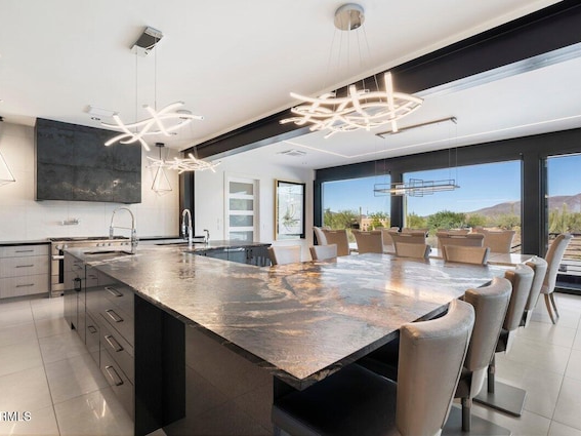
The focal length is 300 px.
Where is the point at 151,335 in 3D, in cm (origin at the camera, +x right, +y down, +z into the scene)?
(-72, 61, 155)

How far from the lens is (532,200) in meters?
5.31

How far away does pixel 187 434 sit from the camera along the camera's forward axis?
142 centimetres

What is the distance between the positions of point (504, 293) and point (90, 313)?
2779 millimetres

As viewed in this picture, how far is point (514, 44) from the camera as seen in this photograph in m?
2.22

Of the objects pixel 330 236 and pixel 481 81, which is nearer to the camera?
pixel 481 81

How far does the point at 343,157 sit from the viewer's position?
7.15 metres

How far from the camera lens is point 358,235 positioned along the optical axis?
4493 mm

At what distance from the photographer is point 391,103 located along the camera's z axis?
2157 millimetres

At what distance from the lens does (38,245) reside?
4443mm

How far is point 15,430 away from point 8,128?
4744mm

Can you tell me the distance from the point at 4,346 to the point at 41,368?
2.62 ft

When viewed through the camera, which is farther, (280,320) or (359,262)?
(359,262)

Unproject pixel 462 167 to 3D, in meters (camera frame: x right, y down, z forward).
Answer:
(3.54, -1.03, 6.29)

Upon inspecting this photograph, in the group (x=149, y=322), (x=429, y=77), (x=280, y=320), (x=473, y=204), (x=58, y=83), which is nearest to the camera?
(x=280, y=320)

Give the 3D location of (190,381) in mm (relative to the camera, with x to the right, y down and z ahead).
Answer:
(-470, 762, 1403)

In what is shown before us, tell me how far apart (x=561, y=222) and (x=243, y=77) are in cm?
570

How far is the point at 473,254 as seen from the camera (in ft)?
8.96

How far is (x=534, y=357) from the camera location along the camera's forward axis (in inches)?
106

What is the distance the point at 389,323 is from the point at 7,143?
6.06 metres

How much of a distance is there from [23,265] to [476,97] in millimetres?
6537

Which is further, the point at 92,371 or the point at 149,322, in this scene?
the point at 92,371

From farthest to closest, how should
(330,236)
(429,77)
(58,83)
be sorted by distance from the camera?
(330,236) > (58,83) > (429,77)
